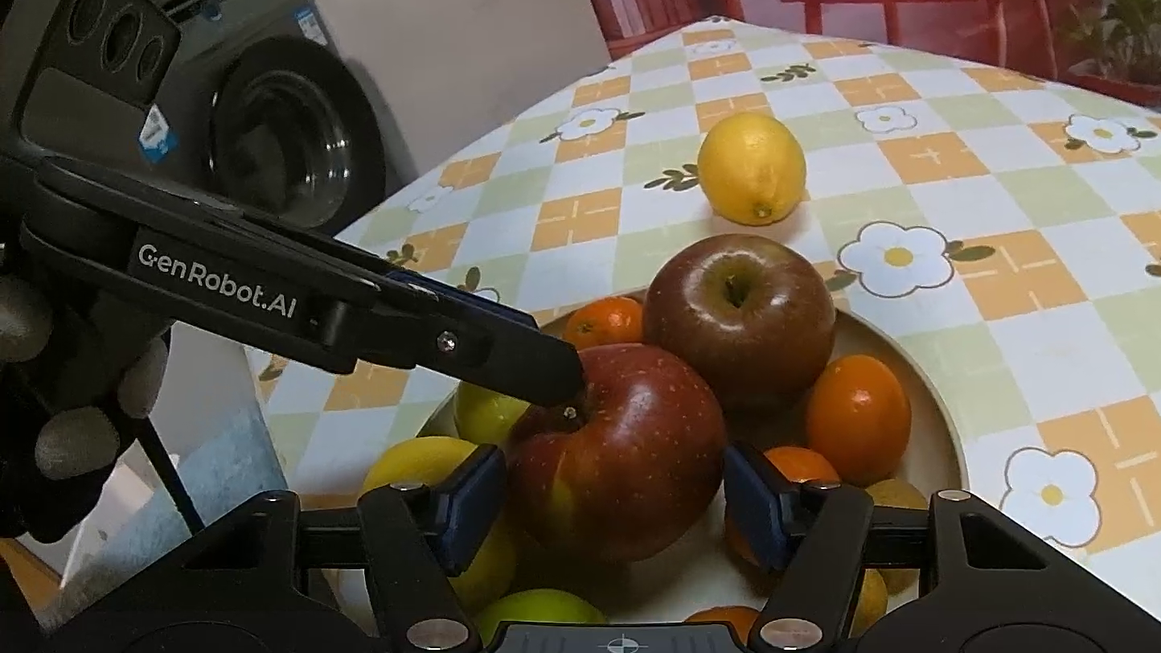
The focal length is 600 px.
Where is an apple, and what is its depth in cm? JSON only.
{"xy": [609, 476], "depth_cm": 12.8}
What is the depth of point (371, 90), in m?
1.248
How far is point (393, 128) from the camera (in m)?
1.315
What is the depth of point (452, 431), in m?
0.225
